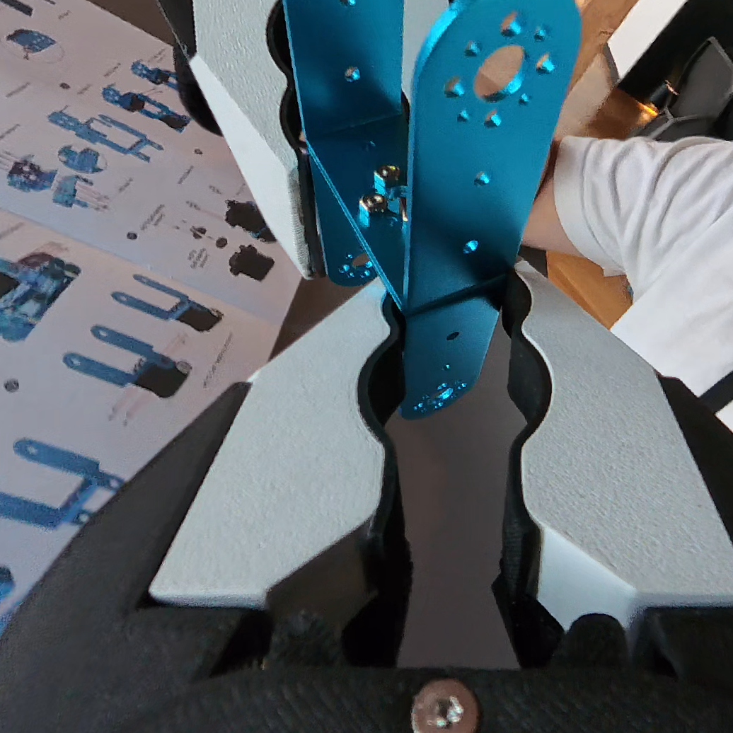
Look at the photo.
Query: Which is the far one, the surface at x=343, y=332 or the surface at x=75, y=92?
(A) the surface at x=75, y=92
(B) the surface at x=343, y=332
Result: (A) the surface at x=75, y=92
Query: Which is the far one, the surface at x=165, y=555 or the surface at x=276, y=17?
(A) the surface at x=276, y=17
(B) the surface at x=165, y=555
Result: (A) the surface at x=276, y=17
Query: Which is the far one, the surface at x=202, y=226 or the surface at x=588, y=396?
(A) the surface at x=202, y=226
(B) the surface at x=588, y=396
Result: (A) the surface at x=202, y=226
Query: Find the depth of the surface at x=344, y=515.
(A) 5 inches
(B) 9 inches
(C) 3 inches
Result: (C) 3 inches
